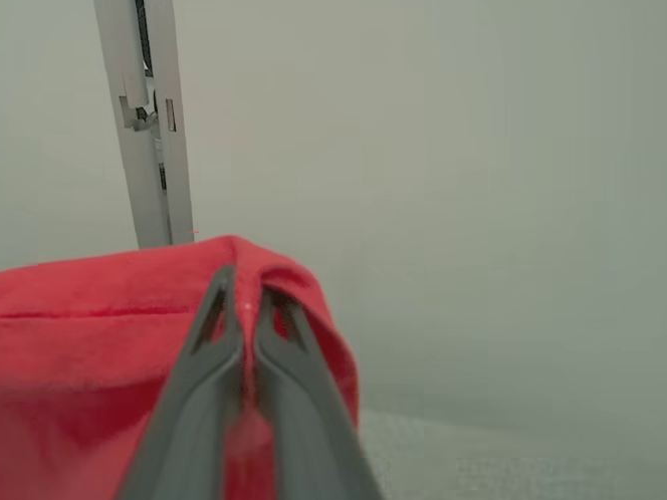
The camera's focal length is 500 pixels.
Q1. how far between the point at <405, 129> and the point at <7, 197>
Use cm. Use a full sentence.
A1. The straight-line distance between the point at <405, 129> and the point at <7, 197> is 47.6 cm.

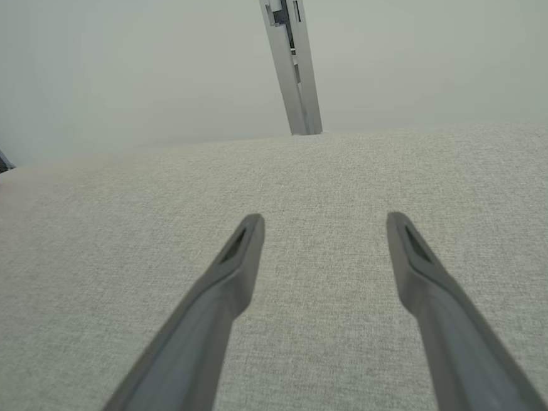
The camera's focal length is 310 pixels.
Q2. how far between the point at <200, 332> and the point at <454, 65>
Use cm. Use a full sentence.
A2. The straight-line distance between the point at <200, 332> and the point at <454, 65> is 63.8 cm.

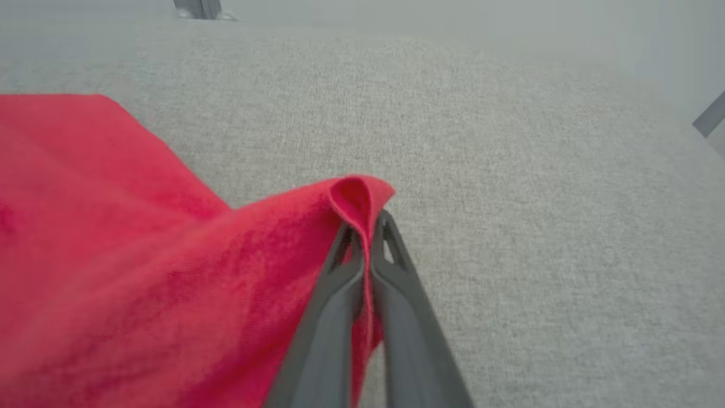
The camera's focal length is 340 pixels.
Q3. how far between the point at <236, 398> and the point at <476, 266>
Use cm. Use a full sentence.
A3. The straight-line distance between the point at <236, 398> and the point at <476, 266> is 10.4 cm.

